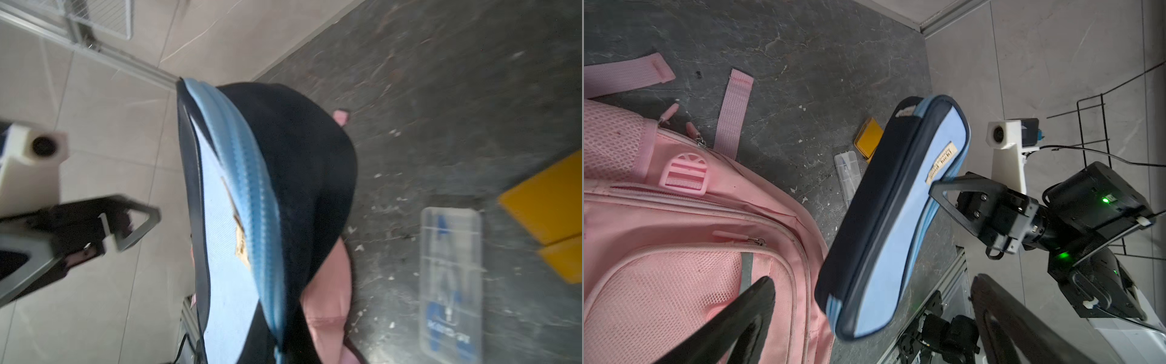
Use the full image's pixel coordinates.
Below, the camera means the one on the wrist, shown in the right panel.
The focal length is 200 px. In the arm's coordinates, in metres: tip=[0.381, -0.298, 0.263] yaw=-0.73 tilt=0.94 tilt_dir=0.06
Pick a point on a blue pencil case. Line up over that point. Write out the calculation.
Blue pencil case: pixel (897, 214)
Spot straight below the gripper: (762, 244)
Gap right in the picture: about 0.064 m
Gap up in the picture: about 0.029 m
Picture right, in the arm's axes = (cos(yaw), sin(yaw)) = (cos(-0.73), sin(-0.73)) = (0.745, -0.667)
Picture up, in the arm's axes = (-sin(yaw), cos(yaw)) = (0.667, 0.745)
Move = gap right * picture right + gap up * picture up = 0.064 * (0.745, -0.667) + 0.029 * (0.667, 0.745) = (0.067, -0.021) m
Goal = tip + move = (0.381, -0.298) + (0.067, -0.021) = (0.448, -0.319) m
Length of the move = sqrt(0.067^2 + (-0.021)^2) = 0.070 m
Lined up before the move (within 0.02 m)? 0.070 >= 0.02, so no
